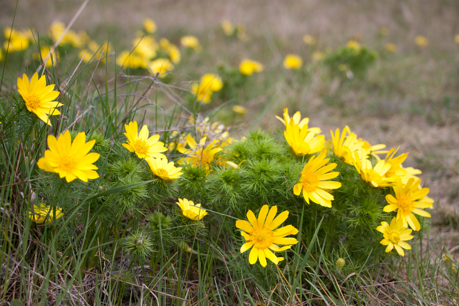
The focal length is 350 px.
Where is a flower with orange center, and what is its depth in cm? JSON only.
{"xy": [70, 157], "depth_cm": 35.5}
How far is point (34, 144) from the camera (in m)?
0.435
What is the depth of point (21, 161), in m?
0.427
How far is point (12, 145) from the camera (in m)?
0.418
